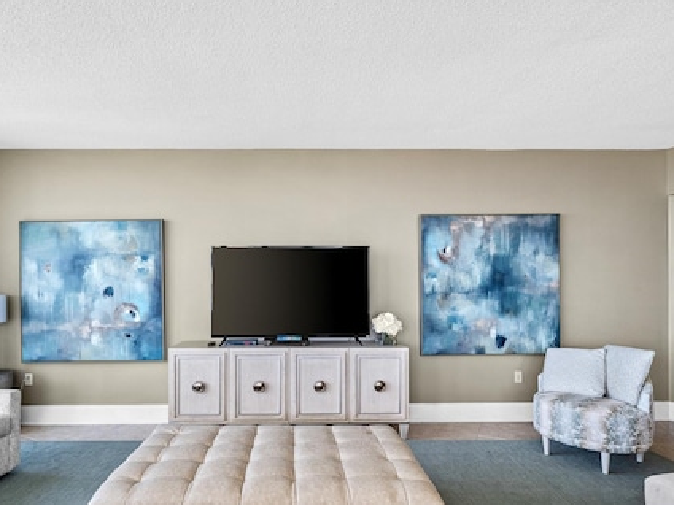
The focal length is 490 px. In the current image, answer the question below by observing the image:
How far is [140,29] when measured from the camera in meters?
2.40

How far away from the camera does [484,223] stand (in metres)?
4.73

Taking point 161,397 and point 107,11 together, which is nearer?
point 107,11

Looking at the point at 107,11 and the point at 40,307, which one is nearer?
the point at 107,11

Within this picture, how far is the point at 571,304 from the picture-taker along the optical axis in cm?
478

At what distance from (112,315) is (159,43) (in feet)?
8.86

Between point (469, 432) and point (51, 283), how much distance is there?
13.2 feet

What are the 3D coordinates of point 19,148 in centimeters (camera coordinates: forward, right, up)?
(438, -298, 98)

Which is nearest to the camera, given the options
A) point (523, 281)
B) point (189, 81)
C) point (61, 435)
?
point (189, 81)

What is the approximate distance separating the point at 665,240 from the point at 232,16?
14.9ft

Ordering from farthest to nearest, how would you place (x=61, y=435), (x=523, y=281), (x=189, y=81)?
(x=523, y=281), (x=61, y=435), (x=189, y=81)

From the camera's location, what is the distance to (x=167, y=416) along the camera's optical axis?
170 inches

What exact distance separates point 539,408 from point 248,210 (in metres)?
2.97

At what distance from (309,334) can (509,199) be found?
2.29 meters

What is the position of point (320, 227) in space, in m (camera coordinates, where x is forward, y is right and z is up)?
(4.61, -0.17, 0.23)

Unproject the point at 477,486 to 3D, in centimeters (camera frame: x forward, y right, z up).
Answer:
(309, 88, -149)

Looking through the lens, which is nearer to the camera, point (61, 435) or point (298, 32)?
point (298, 32)

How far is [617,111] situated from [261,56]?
2.70 meters

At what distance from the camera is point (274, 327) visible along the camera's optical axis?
4289 millimetres

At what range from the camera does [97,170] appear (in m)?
4.45

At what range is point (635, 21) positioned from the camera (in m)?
2.53

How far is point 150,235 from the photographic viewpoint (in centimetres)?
441

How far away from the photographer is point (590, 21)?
2.52m
